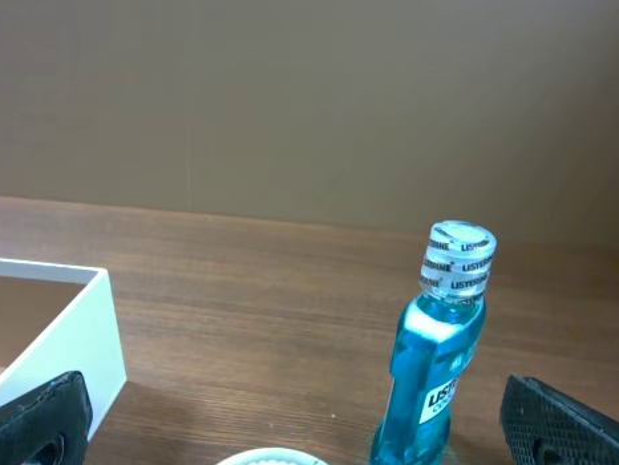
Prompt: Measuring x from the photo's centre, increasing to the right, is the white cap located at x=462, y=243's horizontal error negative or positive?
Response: positive

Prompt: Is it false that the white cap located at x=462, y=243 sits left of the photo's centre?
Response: yes

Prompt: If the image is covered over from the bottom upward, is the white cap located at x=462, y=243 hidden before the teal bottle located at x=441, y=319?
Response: no

